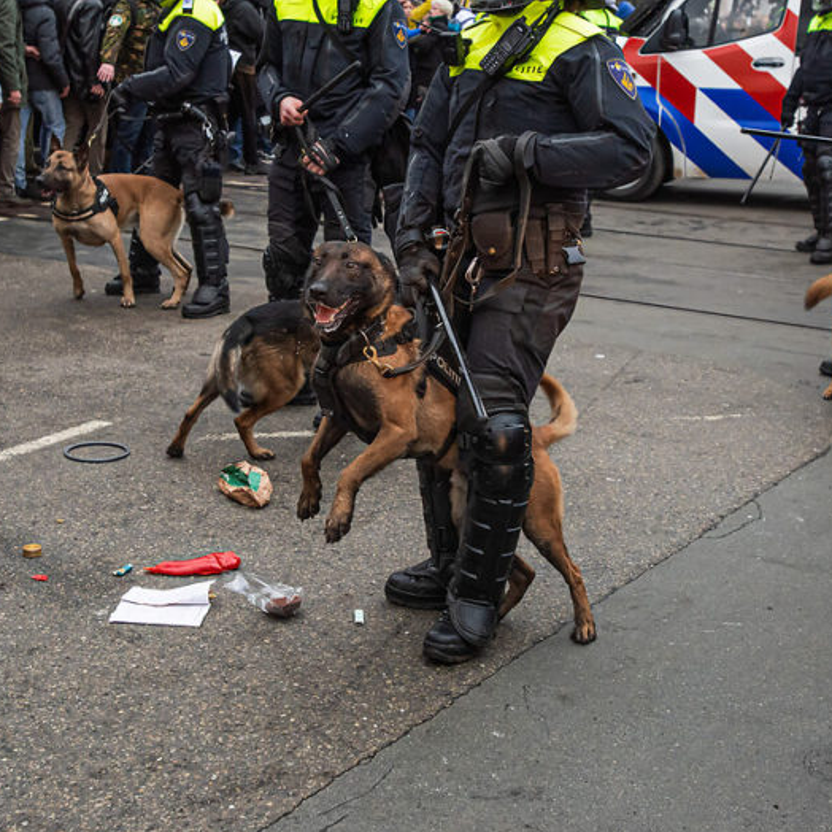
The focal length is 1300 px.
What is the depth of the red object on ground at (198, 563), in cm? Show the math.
Opposite edges: (146, 573), (240, 557)
Real span ≈ 31.0 cm
Span in the image = √((240 - 146)² + (573 - 557)²) = 95 px
Depth = focal length × real span / span in the image = 1300 × 31.0 / 95 = 424.2 cm
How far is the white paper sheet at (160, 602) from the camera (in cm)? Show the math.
Opposite edges: (117, 604), (210, 604)
Real span ≈ 28.1 cm
Span in the image = 210 - 117 = 93 px
Depth = focal length × real span / span in the image = 1300 × 28.1 / 93 = 392.8 cm
